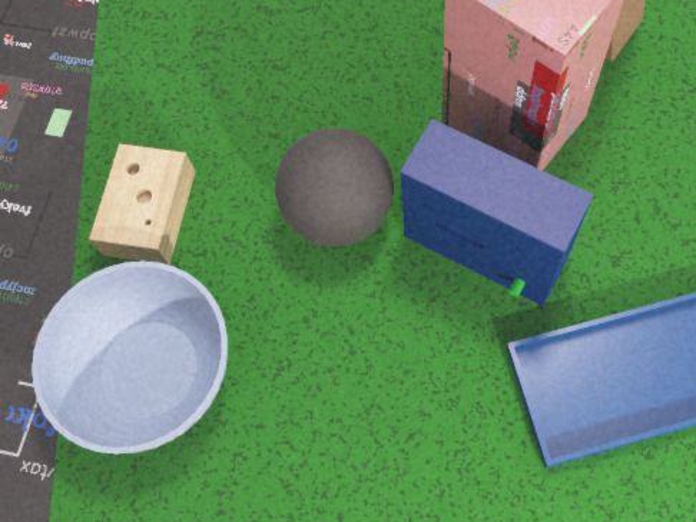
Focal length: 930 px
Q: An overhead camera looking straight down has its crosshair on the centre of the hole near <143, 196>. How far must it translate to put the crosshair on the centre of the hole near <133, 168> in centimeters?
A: approx. 1.9 cm
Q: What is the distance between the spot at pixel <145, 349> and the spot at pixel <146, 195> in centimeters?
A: approx. 8.8 cm
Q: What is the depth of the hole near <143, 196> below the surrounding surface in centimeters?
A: approx. 0.7 cm
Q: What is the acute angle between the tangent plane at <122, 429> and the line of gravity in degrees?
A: approx. 42°
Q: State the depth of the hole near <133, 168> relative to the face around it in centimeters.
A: approx. 0.9 cm
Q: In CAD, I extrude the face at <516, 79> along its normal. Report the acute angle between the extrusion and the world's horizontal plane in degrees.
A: approx. 0°
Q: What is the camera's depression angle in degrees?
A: approx. 70°
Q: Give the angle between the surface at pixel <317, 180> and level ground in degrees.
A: approx. 21°
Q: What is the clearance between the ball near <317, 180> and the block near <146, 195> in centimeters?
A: approx. 5.9 cm
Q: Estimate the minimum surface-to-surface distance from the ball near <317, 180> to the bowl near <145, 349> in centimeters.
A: approx. 5.7 cm
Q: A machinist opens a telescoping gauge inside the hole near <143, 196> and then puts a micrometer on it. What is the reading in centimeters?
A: approx. 0.9 cm
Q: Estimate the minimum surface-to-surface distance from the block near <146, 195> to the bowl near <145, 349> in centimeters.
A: approx. 1.5 cm
